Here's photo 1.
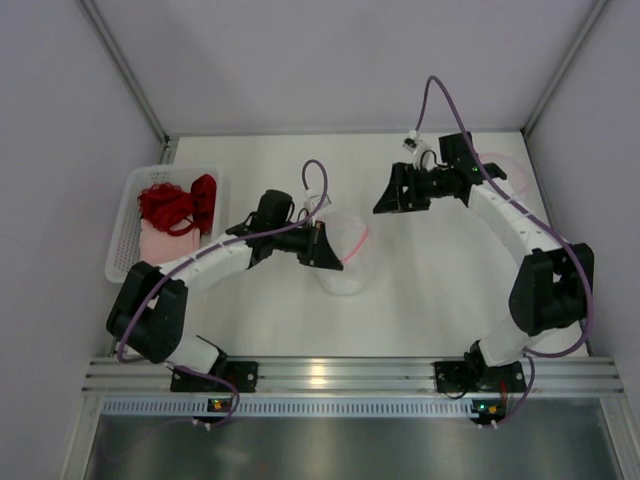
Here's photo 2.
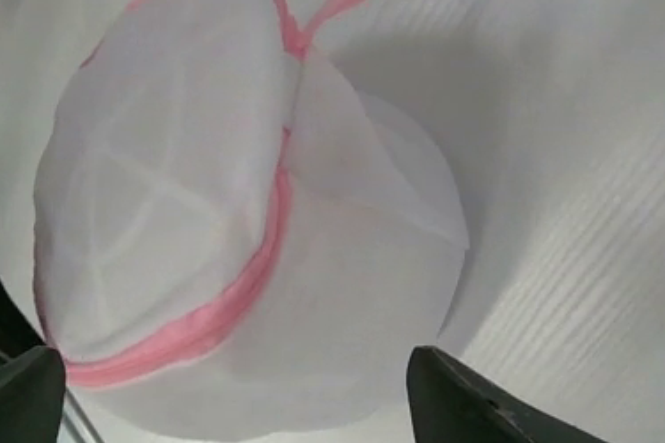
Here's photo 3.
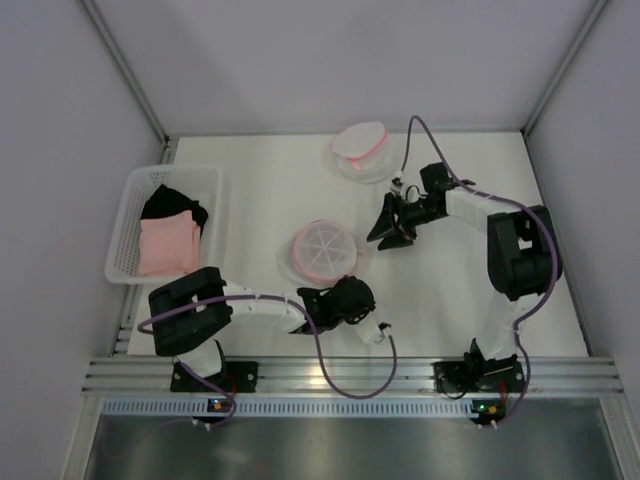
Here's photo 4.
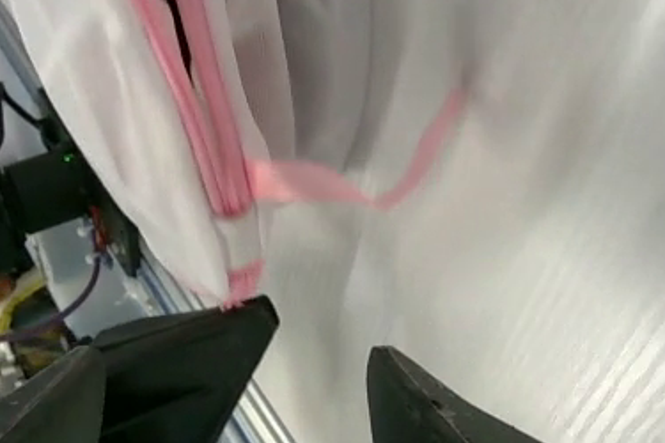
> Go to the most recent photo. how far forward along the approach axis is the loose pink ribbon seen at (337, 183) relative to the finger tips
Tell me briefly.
I'd say 106 mm.
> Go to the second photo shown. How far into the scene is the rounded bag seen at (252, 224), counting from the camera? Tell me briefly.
Looks like 182 mm.
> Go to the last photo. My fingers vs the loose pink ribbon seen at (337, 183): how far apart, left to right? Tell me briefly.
My estimate is 36 mm right.
